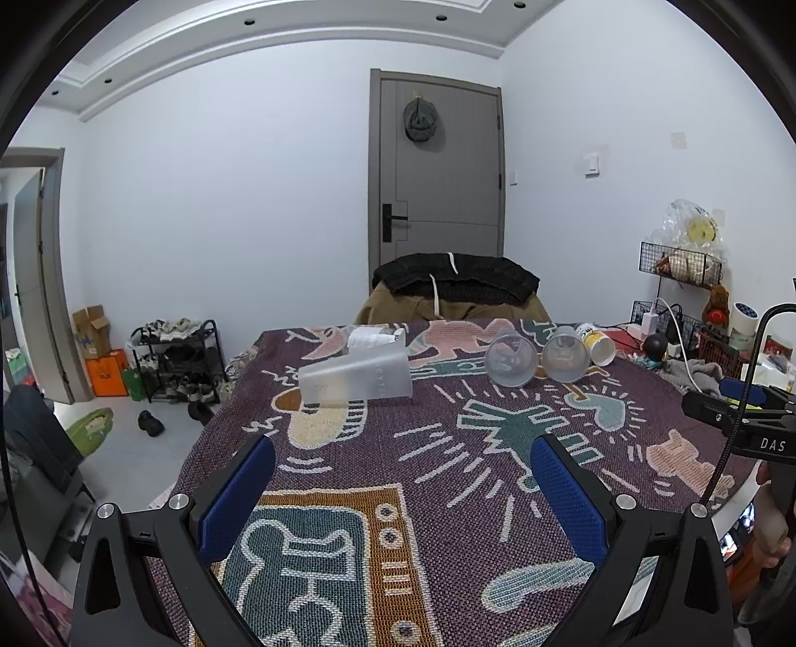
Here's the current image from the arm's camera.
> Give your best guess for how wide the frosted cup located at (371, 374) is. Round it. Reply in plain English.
Around 7 centimeters, I'd say.
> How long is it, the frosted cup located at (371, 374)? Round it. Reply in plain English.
15 centimeters.
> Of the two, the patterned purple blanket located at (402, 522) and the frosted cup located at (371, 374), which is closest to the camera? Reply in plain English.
The patterned purple blanket is the nearer one.
